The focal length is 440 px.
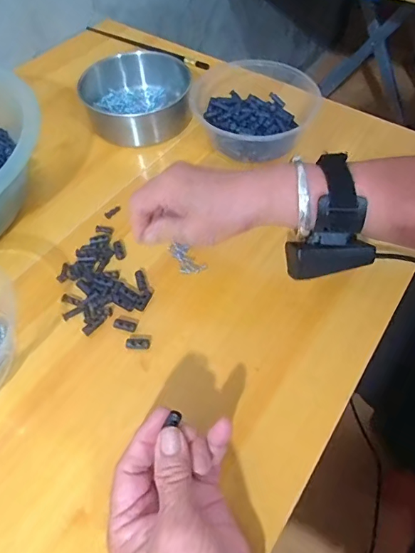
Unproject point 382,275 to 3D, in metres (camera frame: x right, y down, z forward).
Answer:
(0.153, -0.003, 0.379)

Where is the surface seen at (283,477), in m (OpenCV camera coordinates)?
(0.052, 0.133, 0.314)

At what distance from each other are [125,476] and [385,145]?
1.354ft

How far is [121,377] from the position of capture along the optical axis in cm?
35.6

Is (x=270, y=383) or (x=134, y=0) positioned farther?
(x=134, y=0)

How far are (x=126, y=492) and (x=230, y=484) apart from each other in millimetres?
79

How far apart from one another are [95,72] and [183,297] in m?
0.280

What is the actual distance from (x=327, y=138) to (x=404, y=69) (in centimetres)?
95.6

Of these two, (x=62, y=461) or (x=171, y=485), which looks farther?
(x=62, y=461)

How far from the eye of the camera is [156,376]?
355 millimetres

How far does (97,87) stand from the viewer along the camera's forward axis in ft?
1.570

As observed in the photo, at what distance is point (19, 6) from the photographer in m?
0.544

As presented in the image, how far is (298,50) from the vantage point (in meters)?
1.092

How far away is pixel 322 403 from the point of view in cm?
33.9

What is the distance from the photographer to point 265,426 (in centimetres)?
33.1

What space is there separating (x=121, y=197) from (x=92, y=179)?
5.2 cm

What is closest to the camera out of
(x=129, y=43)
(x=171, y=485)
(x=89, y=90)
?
(x=171, y=485)

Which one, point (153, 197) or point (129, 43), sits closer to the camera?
point (153, 197)

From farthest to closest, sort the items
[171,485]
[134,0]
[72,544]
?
[134,0], [72,544], [171,485]

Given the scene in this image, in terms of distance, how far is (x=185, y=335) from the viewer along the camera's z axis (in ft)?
1.215

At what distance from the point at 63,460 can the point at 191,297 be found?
0.494 ft

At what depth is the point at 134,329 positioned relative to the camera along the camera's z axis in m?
0.372

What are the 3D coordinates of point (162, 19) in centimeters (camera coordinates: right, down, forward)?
(-8.1, -46.1, 73.2)
